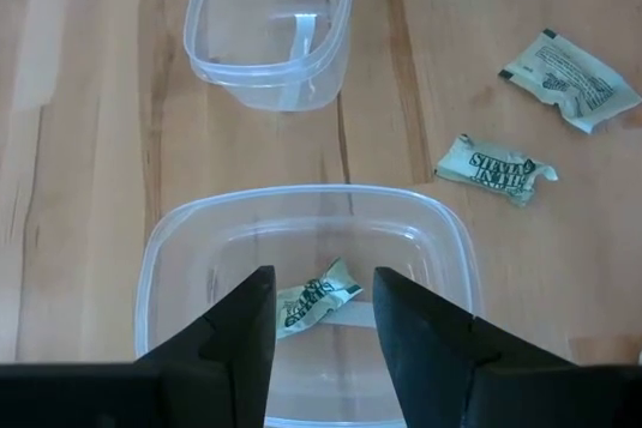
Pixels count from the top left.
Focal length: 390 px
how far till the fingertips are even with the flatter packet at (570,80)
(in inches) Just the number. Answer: 4.1
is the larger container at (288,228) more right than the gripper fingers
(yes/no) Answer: no
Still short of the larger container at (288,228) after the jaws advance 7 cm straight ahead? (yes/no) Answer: yes
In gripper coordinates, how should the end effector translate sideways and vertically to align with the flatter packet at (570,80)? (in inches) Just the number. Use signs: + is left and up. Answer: [-5.0, 2.1]
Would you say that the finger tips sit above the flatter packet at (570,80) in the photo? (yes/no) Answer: no
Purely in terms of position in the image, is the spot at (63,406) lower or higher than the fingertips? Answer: lower
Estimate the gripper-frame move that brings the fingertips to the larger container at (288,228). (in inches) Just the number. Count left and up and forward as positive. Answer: [0.4, -1.0, 4.1]
